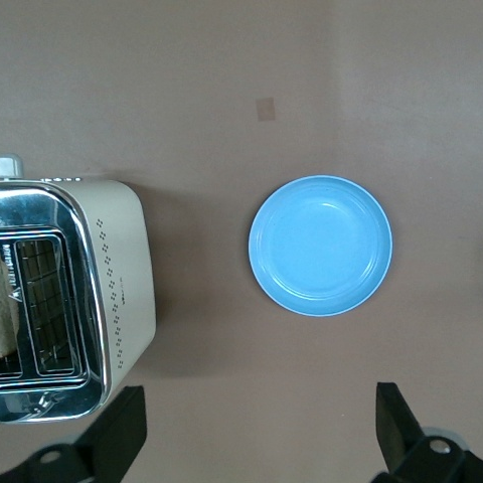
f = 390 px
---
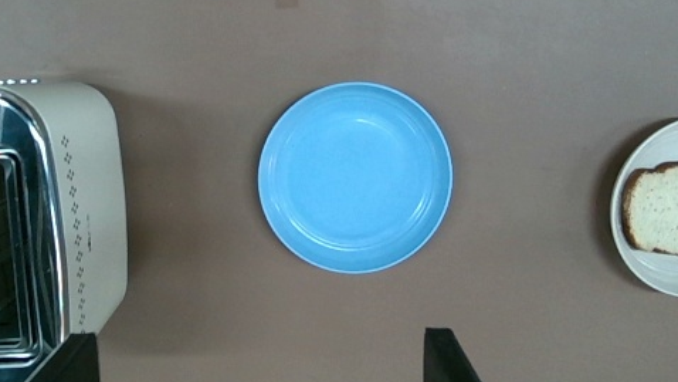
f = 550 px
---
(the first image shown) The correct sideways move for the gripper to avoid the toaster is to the right.
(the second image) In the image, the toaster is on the left.
